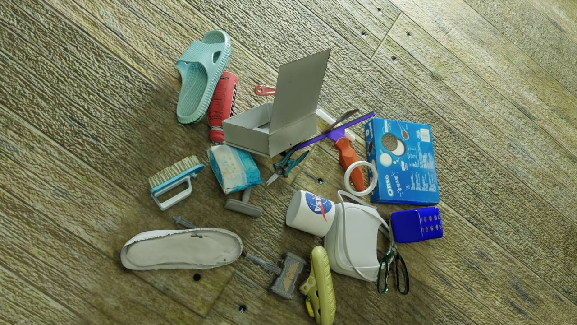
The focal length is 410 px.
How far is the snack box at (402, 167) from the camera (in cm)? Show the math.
Opposite edges: (402, 121), (402, 204)
Actual size parallel to the image plane ~ 23.5 cm
Apparent size = 204 - 121 = 83 px
Distance = focal length * actual size / apparent size = 410 * 23.5 / 83 = 116.1 cm
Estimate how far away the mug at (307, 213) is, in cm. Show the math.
Opposite edges: (288, 205), (333, 220)
Actual size parallel to the image plane ~ 11.6 cm
Apparent size = sqrt((333 - 288)**2 + (220 - 205)**2) = 47 px
Distance = focal length * actual size / apparent size = 410 * 11.6 / 47 = 101.2 cm
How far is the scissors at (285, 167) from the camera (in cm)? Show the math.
Opposite edges: (298, 146), (266, 182)
Actual size parallel to the image plane ~ 12.4 cm
Apparent size = sqrt((298 - 266)**2 + (182 - 146)**2) = 48 px
Distance = focal length * actual size / apparent size = 410 * 12.4 / 48 = 105.9 cm
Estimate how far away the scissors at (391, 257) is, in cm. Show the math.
Opposite edges: (390, 221), (387, 291)
Actual size parallel to the image plane ~ 18.2 cm
Apparent size = sqrt((390 - 387)**2 + (291 - 221)**2) = 70 px
Distance = focal length * actual size / apparent size = 410 * 18.2 / 70 = 106.6 cm
